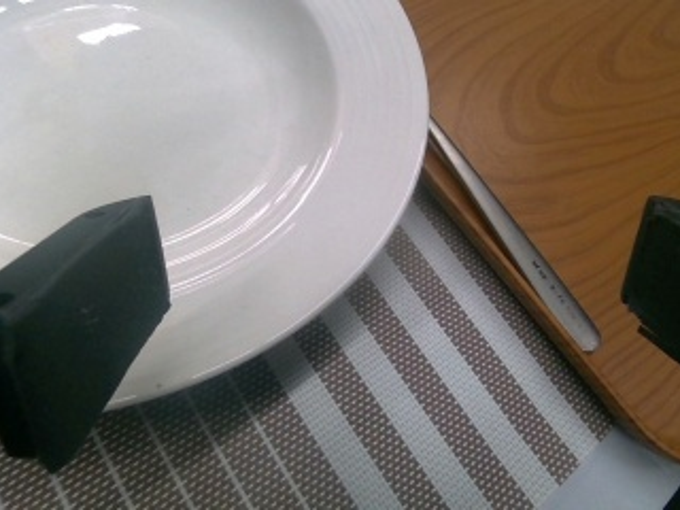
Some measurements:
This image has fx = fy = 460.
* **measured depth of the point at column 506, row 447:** 147 mm.
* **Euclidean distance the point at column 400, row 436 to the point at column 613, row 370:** 83 mm.
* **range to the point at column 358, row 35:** 168 mm.
